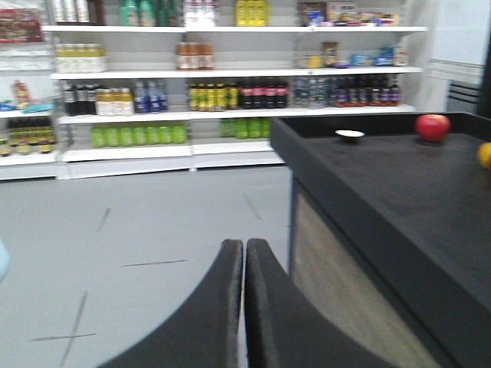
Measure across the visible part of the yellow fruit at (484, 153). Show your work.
Actual span ≈ 6.3 cm
Endpoints: (484, 143), (484, 167)
Span in the image = 167 − 143 = 24 px
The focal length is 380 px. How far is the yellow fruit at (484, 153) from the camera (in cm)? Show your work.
Distance = focal length × actual span ÷ span in the image = 380 × 6.3 ÷ 24 = 99.8 cm
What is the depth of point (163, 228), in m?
2.04
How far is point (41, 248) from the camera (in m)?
1.87
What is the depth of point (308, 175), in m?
0.97
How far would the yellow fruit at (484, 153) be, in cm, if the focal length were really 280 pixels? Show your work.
Distance = focal length × actual span ÷ span in the image = 280 × 6.3 ÷ 24 = 73.5 cm
